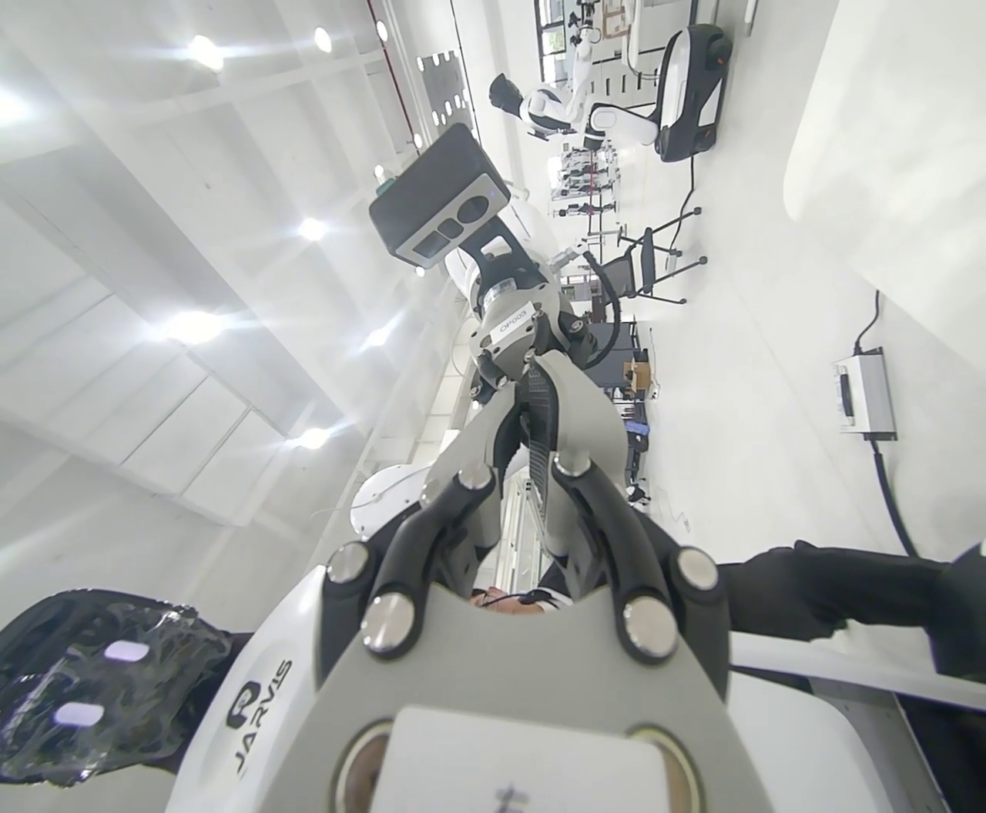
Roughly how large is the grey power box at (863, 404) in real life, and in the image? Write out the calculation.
True span ≈ 25.3 cm
Edges: (856, 354), (869, 437)
Apparent span = √((869 − 856)² + (437 − 354)²) = 84 px
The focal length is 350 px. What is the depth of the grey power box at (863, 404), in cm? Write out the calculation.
Depth = focal length × true span / apparent span = 350 × 25.3 / 84 = 105.4 cm
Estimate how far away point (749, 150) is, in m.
1.89
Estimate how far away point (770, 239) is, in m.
1.67
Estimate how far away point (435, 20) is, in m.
4.82
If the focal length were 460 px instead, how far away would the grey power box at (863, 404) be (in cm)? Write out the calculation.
Depth = focal length × true span / apparent span = 460 × 25.3 / 84 = 138.5 cm
